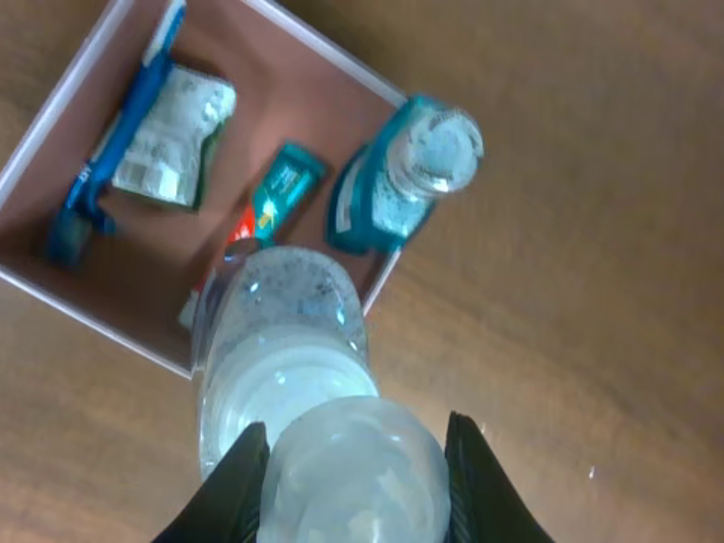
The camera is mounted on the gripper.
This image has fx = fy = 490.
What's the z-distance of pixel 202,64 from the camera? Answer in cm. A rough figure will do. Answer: 33 cm.
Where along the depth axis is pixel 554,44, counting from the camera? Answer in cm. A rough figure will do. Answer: 40 cm.
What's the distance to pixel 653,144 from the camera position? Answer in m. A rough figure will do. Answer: 0.43 m.
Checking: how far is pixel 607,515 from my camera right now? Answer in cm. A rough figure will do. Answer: 42 cm.
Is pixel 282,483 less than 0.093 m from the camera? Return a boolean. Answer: True
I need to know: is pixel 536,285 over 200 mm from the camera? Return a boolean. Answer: True
